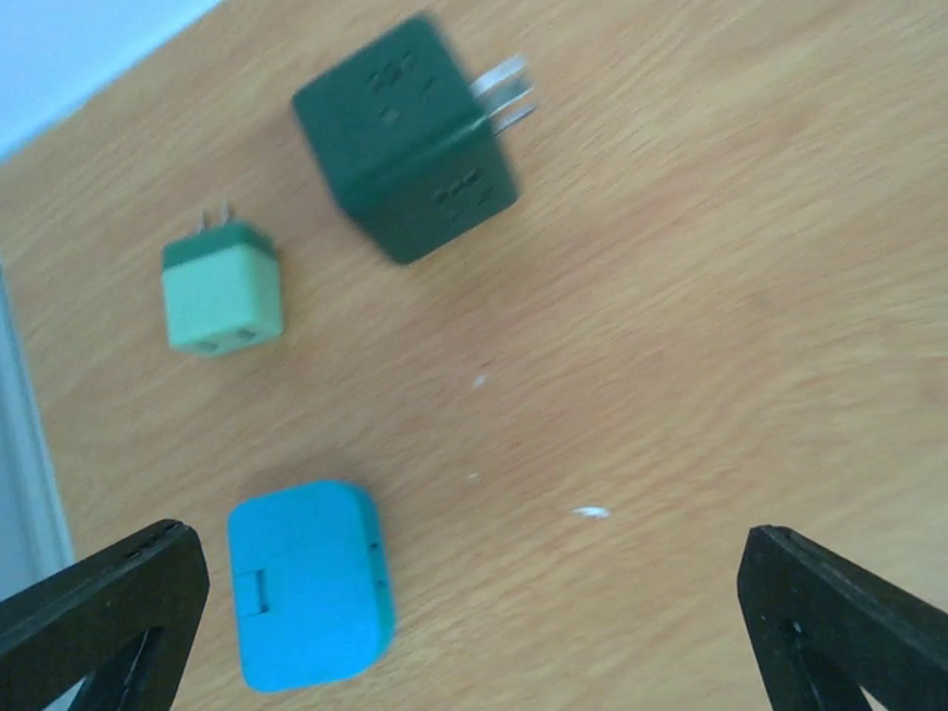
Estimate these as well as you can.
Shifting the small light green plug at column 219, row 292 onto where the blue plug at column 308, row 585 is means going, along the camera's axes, 1.7 inches right, 4.0 inches down and 1.2 inches back.
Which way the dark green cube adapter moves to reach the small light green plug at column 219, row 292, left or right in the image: left.
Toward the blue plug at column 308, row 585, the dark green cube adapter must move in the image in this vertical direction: down.
